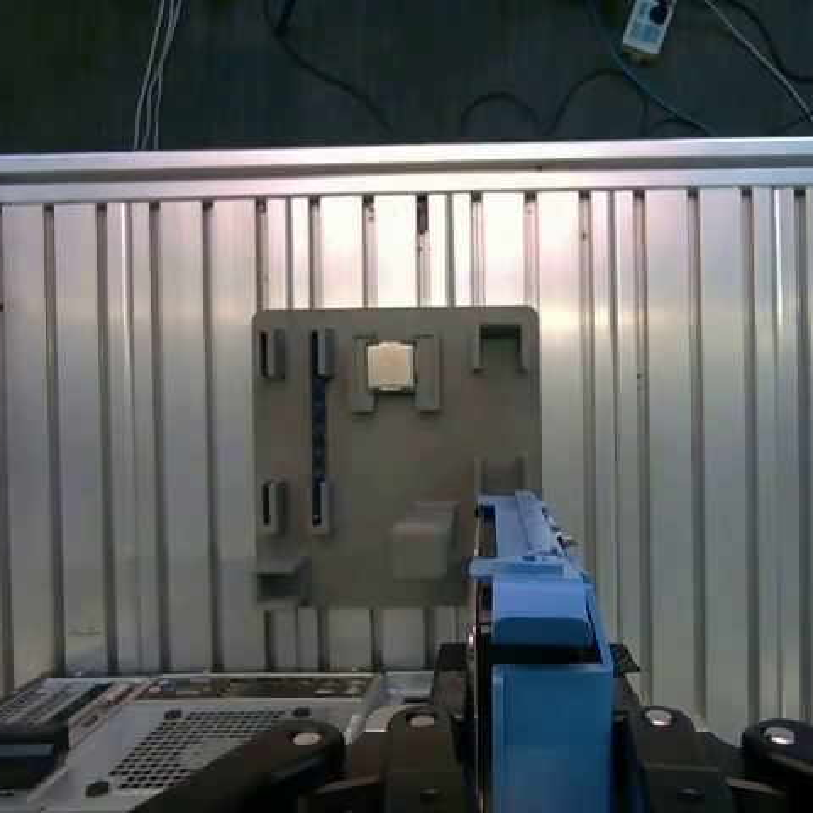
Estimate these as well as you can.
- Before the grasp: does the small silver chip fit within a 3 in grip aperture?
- yep
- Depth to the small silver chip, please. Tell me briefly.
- Estimated at 18.7 in.
